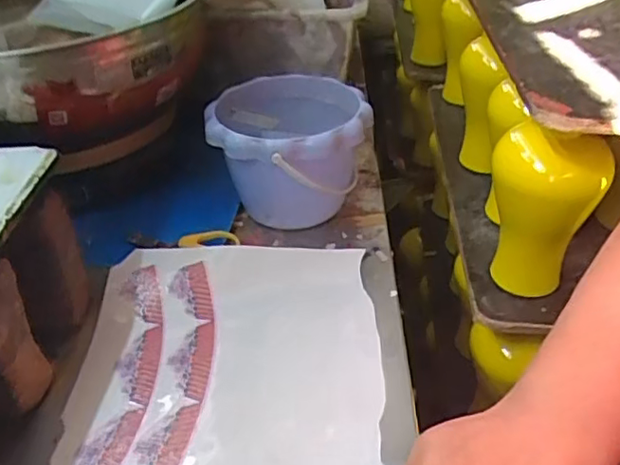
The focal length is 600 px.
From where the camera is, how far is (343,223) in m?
0.62

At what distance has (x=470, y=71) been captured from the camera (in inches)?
30.31

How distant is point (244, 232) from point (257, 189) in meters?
0.06

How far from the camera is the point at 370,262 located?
1.846ft

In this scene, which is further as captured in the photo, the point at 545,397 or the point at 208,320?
the point at 208,320

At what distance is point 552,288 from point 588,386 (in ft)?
1.11

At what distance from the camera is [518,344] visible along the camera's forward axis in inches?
25.96

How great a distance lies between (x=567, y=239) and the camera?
58.4cm

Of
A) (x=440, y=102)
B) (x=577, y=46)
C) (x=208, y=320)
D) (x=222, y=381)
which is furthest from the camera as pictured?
(x=440, y=102)

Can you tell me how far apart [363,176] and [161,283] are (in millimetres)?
276

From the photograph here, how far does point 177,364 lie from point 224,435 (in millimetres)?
79

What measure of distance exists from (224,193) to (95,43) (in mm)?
202

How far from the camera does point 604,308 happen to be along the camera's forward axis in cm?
35.2

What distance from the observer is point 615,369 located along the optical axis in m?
0.32

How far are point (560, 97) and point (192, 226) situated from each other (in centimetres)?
37.4

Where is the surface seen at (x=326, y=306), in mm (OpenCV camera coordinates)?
(14, 63, 519)

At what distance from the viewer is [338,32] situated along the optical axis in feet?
2.50

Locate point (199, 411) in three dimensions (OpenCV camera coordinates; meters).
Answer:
(-0.079, 0.128, 0.433)

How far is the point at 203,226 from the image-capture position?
2.102 ft

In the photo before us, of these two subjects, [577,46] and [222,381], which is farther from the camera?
[577,46]

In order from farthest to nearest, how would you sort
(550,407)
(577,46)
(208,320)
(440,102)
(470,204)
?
(440,102) → (470,204) → (577,46) → (208,320) → (550,407)

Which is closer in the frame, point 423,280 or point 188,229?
point 188,229

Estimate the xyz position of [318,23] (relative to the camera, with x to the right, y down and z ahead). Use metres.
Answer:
(0.010, -0.260, 0.750)
